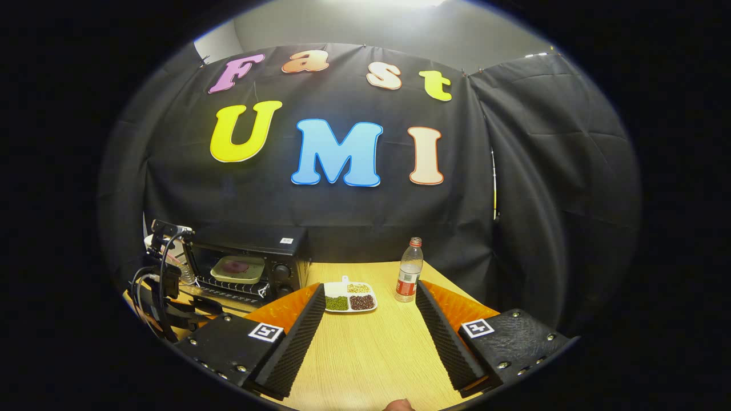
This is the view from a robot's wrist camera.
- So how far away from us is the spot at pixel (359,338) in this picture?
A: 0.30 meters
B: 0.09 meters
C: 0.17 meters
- A
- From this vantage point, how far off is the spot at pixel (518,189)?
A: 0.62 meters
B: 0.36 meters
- A
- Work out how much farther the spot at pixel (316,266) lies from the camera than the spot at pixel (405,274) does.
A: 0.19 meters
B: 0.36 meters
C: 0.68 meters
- A
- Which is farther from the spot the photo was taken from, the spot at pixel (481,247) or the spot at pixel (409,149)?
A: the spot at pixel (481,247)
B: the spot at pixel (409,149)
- A
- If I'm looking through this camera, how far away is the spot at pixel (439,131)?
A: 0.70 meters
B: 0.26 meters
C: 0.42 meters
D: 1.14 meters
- A
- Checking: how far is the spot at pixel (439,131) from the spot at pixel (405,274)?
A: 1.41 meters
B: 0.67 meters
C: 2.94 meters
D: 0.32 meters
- B
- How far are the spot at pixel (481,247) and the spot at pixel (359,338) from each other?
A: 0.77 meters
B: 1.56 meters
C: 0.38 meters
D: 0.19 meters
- A
